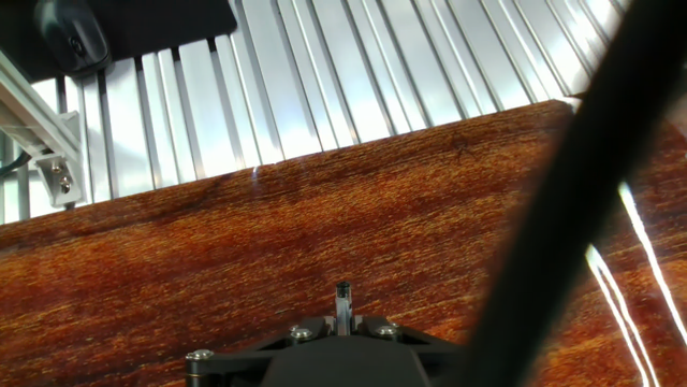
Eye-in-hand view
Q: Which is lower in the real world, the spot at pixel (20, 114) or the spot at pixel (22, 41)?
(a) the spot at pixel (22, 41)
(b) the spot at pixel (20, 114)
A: (a)
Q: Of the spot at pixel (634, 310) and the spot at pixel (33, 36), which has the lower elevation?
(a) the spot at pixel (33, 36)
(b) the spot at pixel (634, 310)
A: (b)
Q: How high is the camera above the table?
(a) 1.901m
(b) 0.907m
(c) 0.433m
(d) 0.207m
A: (c)
